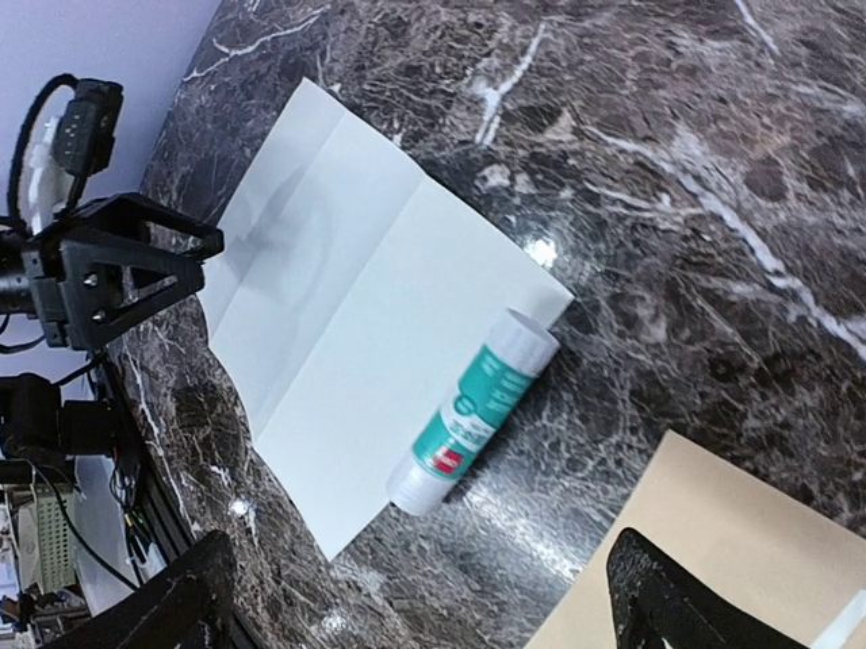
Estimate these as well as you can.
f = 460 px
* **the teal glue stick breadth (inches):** 0.9
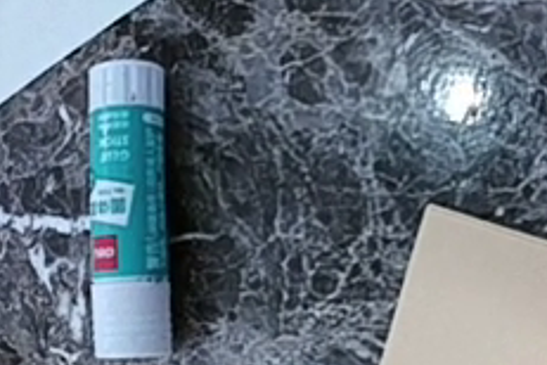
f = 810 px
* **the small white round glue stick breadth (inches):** 0.9
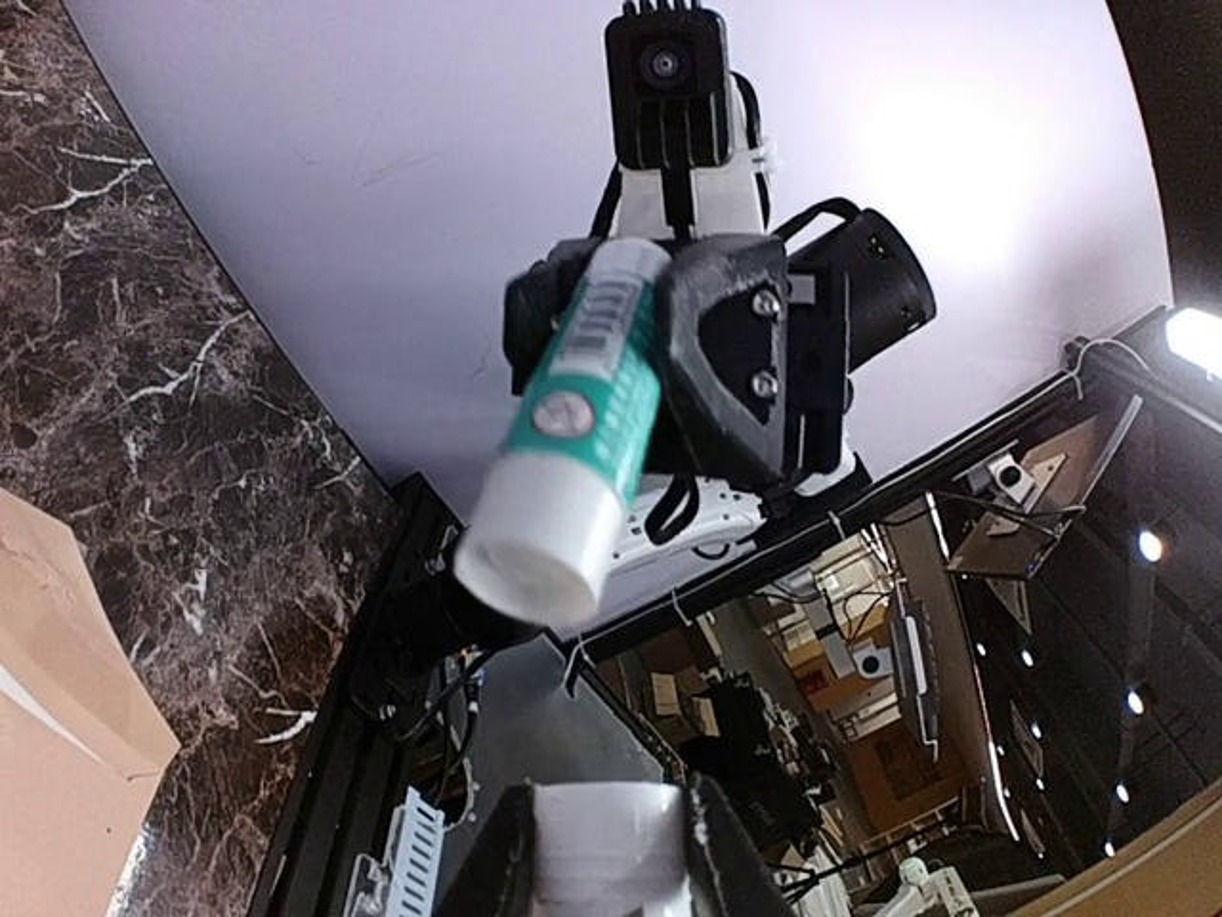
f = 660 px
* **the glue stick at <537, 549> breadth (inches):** 0.8
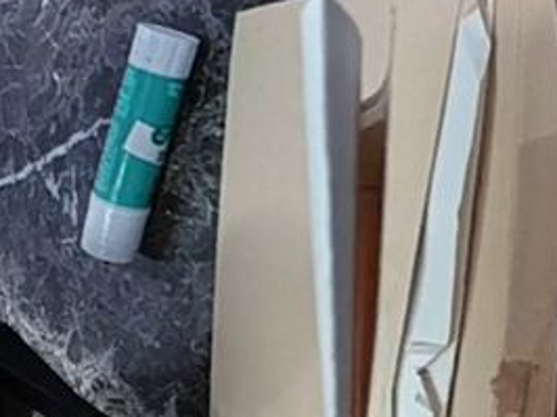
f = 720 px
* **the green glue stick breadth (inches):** 0.8
